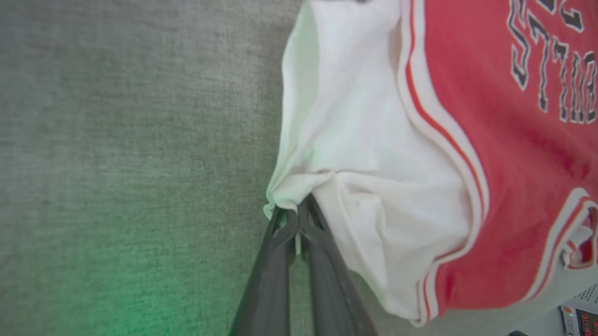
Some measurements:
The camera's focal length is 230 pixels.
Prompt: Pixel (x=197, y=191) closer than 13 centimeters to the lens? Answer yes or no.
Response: yes

